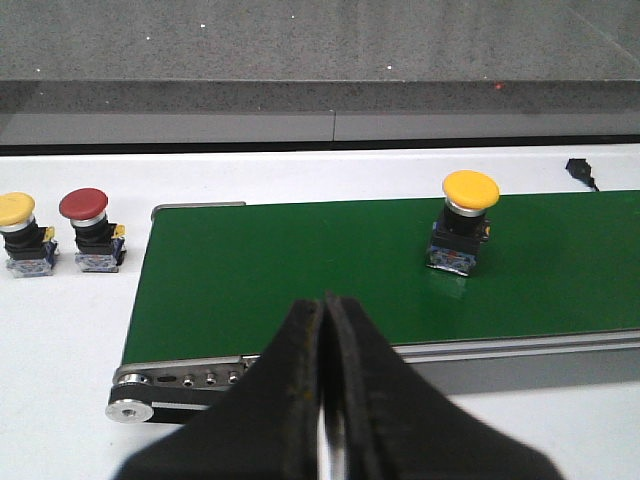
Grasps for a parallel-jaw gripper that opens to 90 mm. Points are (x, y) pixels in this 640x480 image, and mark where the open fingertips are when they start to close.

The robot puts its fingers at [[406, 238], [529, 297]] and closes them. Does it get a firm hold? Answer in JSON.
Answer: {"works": false, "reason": "misses"}

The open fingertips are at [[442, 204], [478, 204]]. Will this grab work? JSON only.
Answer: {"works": false, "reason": "finger_hits_object"}

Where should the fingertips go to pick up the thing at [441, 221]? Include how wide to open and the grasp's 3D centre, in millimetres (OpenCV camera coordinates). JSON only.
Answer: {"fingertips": [[421, 210], [505, 228]], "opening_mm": 61, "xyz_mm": [104, 1, 360]}

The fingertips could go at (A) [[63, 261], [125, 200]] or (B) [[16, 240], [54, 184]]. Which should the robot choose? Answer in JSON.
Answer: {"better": "A", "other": "misses"}

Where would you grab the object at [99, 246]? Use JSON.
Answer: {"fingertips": [[56, 240], [128, 217]]}

